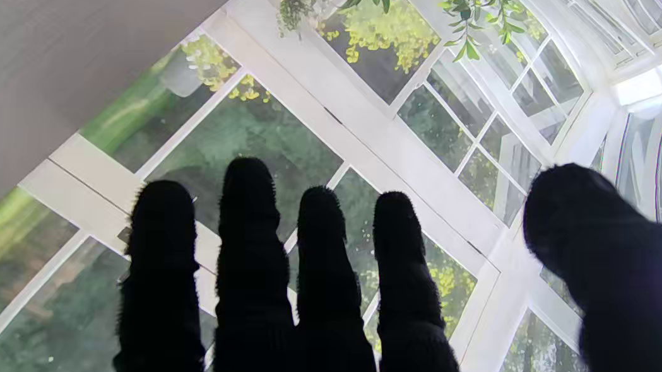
<question>How far are the surface at (26, 168) and the surface at (140, 180) from each other? A rough figure will do.</question>
<answer>112 millimetres</answer>
<question>More than 600 millimetres between the camera and the surface at (113, 193)?</question>
<answer>No</answer>
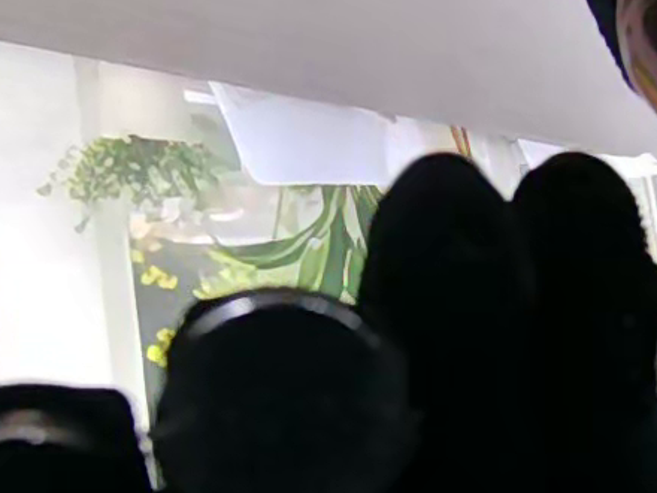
<question>How far are the surface at (405, 105) and the surface at (72, 307) from each other? A rough figure will do.</question>
<answer>326 millimetres</answer>
<question>More than 500 millimetres between the camera and the surface at (330, 224)?</question>
<answer>Yes</answer>
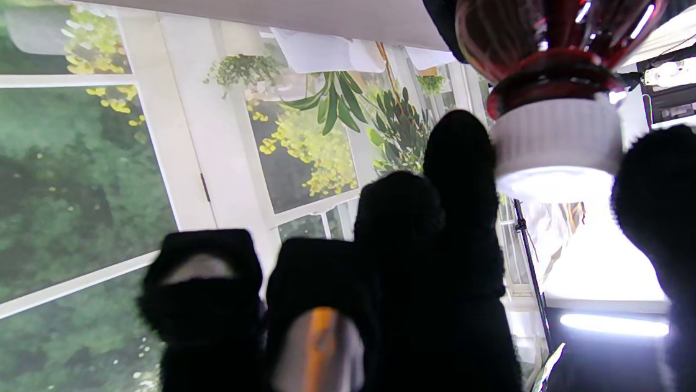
<question>How far are the white cap at (554, 140) and the surface at (397, 16) from each other? A rough figure will do.</question>
<answer>615 millimetres</answer>
<question>More than 4000 millimetres between the camera and the surface at (583, 323)?</question>
<answer>No</answer>
